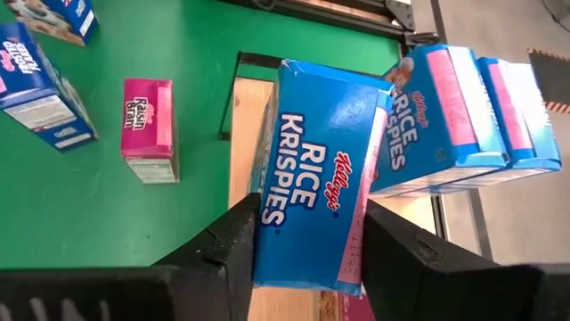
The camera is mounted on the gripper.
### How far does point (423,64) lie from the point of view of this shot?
16.3 cm

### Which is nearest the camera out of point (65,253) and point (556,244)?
Point (65,253)

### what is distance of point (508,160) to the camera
15.8 cm

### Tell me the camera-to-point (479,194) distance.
159.2 cm

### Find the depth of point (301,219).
8.7 cm

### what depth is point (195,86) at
40.1 cm

